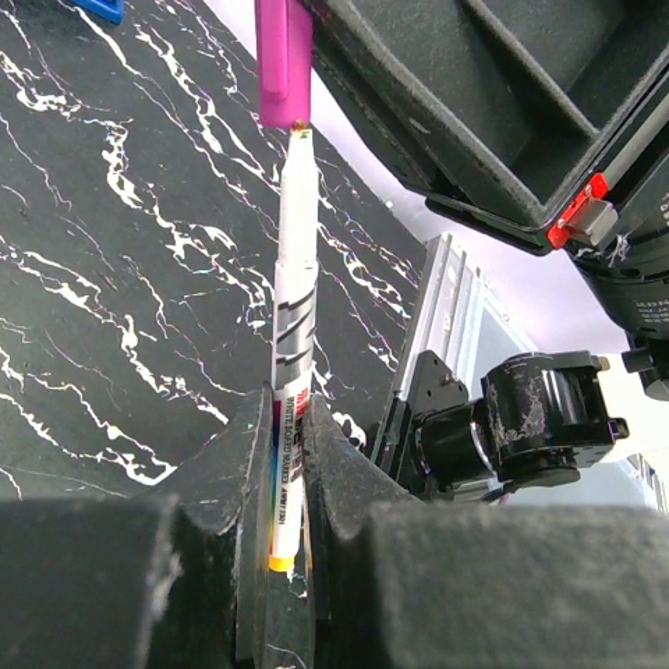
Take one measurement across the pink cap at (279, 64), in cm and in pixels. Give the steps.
Physical span ≈ 1.1 cm
Edge pixels: (258, 64), (311, 64)
Apparent span = 311 − 258 = 53 px
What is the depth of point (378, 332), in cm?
48.7
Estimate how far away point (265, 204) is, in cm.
44.7
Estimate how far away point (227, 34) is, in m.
0.503
